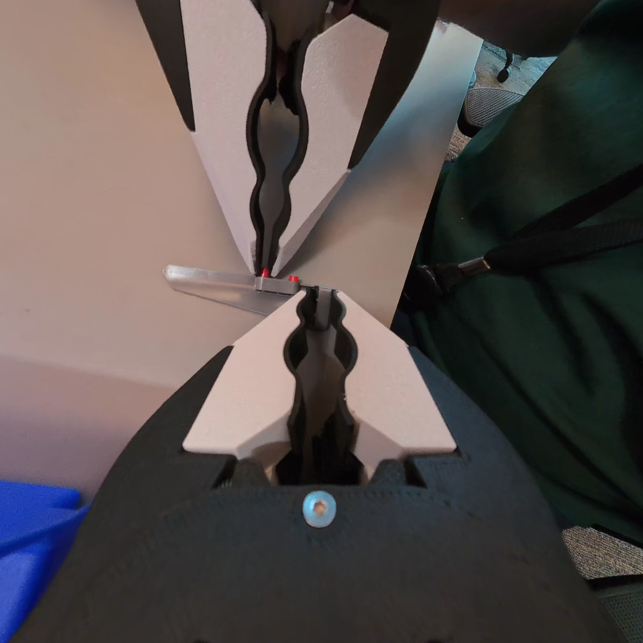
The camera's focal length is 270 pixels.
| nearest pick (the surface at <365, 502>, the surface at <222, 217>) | the surface at <365, 502> |
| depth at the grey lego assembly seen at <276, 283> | 14.6 centimeters |
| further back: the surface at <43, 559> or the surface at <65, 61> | the surface at <65, 61> |
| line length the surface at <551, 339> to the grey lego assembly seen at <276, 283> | 14.6 centimeters |
